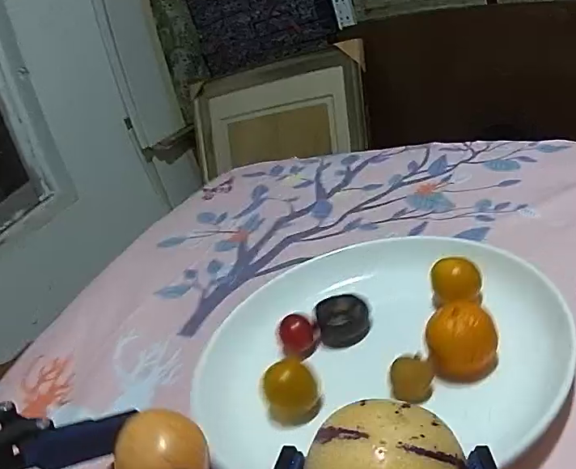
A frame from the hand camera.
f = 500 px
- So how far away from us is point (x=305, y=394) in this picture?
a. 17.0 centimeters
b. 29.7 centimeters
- b. 29.7 centimeters
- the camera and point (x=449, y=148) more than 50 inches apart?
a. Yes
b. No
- b. No
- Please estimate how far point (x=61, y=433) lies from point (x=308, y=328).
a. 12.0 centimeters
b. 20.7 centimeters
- b. 20.7 centimeters
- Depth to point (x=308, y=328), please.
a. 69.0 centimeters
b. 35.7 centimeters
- b. 35.7 centimeters
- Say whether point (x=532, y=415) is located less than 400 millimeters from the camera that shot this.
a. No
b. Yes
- b. Yes
